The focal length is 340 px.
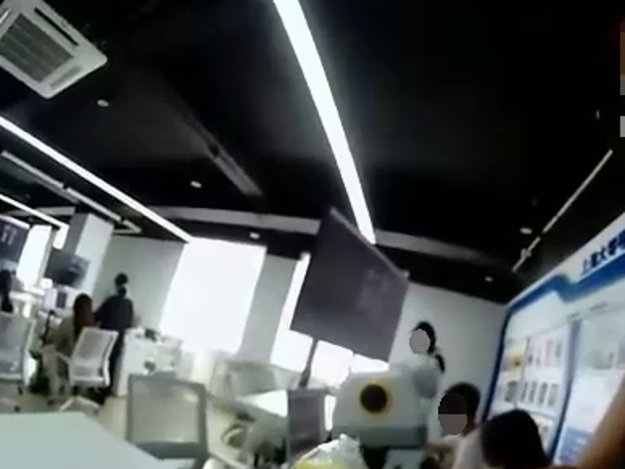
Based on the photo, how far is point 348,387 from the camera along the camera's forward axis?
22.9cm

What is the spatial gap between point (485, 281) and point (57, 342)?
4.949 metres

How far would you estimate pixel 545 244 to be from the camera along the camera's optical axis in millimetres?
2945

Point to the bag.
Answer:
[332, 460]

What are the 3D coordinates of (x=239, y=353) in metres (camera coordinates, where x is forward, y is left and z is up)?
(4.747, 1.107, -1.720)

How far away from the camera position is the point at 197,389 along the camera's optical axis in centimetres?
147.9

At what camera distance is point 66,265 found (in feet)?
9.493

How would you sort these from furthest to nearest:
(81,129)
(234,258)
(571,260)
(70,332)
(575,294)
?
1. (234,258)
2. (81,129)
3. (70,332)
4. (571,260)
5. (575,294)

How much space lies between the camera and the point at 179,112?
2.806m

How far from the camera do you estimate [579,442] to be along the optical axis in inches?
48.84

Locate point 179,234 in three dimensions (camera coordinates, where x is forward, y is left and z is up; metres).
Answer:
(5.497, 2.235, 0.087)

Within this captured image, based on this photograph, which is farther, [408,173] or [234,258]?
[234,258]

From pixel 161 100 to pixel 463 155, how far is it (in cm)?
262.7

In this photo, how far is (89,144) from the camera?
357.4 cm

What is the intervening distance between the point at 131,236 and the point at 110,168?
2426mm

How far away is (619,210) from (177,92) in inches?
133.81

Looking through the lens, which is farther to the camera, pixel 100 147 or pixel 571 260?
pixel 100 147

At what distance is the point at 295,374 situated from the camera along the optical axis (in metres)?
4.227
